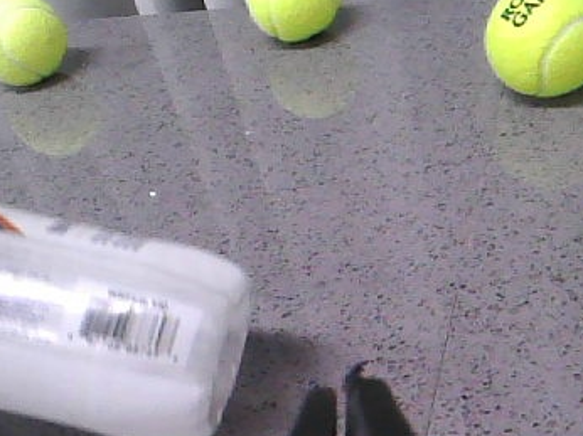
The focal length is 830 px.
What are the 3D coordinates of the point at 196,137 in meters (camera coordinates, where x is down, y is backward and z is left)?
(-0.051, -0.525, 0.060)

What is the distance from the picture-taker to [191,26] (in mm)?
672

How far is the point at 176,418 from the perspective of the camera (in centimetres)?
27.1

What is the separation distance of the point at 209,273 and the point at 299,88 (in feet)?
0.93

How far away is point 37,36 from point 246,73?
0.520 ft

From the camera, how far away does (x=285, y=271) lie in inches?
15.66

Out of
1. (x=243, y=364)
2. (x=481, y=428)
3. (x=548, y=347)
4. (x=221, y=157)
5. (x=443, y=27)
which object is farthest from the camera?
(x=443, y=27)

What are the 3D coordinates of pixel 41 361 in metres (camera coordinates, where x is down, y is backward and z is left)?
(0.046, -0.272, 0.080)

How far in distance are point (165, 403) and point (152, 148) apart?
0.920 feet

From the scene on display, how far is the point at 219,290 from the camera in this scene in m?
0.28

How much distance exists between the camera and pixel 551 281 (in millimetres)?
351

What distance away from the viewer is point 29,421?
35.8 centimetres

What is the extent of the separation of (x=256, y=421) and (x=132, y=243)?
0.09 meters

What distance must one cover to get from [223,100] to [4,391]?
1.032 feet

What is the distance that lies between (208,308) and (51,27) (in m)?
0.42

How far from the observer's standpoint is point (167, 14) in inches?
27.66

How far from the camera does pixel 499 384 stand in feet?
1.03

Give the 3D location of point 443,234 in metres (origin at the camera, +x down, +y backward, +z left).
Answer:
(0.008, -0.393, -0.073)

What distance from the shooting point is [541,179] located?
41.0 centimetres

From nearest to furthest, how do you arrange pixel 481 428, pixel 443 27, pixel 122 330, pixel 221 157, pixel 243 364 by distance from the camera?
pixel 122 330 → pixel 481 428 → pixel 243 364 → pixel 221 157 → pixel 443 27

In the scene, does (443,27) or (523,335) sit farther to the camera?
(443,27)

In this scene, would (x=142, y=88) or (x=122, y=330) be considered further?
(x=142, y=88)

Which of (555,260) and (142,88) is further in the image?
(142,88)
